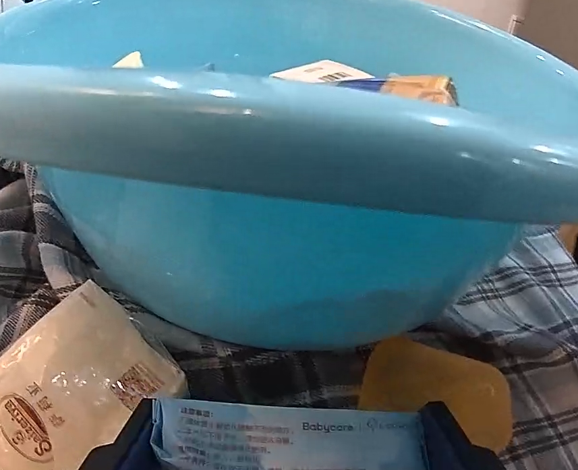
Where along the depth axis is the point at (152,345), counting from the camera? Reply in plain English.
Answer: The point at (152,345) lies at roughly 0.134 m from the camera.
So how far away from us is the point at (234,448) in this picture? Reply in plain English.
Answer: Judging by eye, the point at (234,448) is 0.094 m from the camera.
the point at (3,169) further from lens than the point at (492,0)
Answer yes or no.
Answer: No.
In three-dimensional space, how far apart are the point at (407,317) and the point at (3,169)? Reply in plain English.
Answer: Going straight from the point at (407,317) to the point at (3,169) covers 0.212 m.
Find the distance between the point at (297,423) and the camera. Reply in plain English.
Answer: From the viewpoint of this photo, the point at (297,423) is 0.101 m away.
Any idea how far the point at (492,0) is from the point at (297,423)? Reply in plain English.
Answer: From the point at (492,0) to the point at (297,423) it is 1.847 m.
